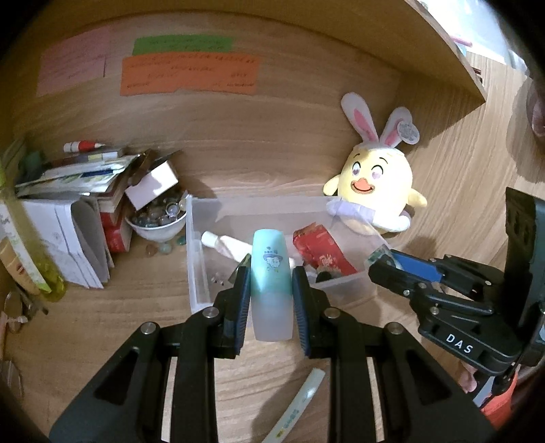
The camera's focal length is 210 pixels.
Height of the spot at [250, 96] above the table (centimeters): 21
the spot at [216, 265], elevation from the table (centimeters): 0
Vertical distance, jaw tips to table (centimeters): 12
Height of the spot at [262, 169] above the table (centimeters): 8
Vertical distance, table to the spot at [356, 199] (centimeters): 8
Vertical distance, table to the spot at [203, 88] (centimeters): 22
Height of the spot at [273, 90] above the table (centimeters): 22
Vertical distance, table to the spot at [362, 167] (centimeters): 13
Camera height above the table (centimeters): 23
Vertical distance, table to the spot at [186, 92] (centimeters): 21
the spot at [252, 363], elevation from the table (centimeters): 0
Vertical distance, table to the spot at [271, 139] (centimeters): 14
